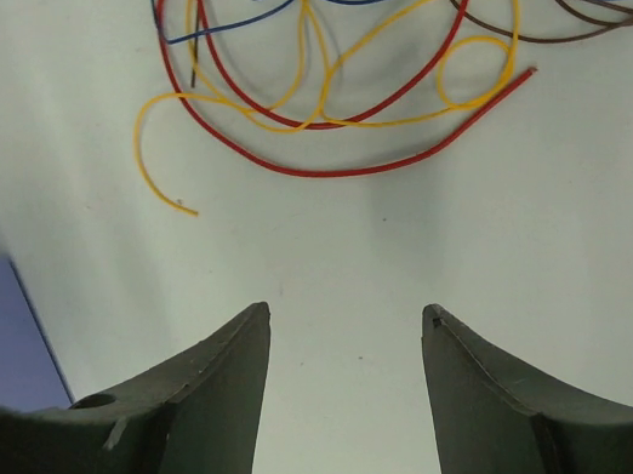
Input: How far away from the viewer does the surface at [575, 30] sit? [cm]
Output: 20.3 centimeters
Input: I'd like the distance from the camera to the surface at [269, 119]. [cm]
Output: 26.1 centimeters
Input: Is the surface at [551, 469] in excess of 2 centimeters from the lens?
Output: yes
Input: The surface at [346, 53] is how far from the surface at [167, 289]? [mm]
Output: 185 millimeters
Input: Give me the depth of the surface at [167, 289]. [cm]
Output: 31.6 centimeters
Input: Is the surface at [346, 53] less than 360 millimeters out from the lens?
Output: yes
